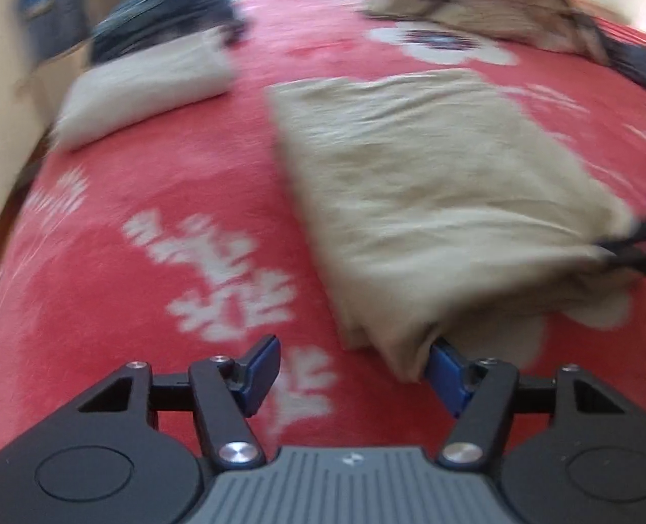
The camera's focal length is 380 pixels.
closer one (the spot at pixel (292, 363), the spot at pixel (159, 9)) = spot at pixel (292, 363)
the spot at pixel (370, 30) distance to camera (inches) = 21.8
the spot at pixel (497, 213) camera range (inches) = 7.5
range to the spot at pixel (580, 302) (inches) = 8.0
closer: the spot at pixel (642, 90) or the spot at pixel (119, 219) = spot at pixel (119, 219)
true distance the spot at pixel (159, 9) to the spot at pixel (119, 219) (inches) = 15.8
